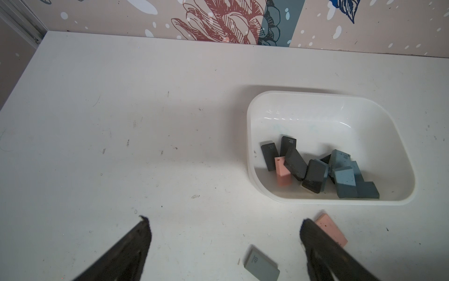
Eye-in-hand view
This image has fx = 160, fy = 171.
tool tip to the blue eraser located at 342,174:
23.0 centimeters
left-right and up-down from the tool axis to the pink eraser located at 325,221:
Right by 15.9 centimeters, then down by 13.4 centimeters
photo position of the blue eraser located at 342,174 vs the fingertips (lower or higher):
Higher
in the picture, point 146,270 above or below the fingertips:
Below
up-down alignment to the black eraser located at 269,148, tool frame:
Down by 5.6 centimeters
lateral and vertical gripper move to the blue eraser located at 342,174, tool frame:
Right by 18.0 centimeters, then down by 6.6 centimeters
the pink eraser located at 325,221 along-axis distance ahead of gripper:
10.1 centimeters
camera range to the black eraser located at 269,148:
28.0 centimeters
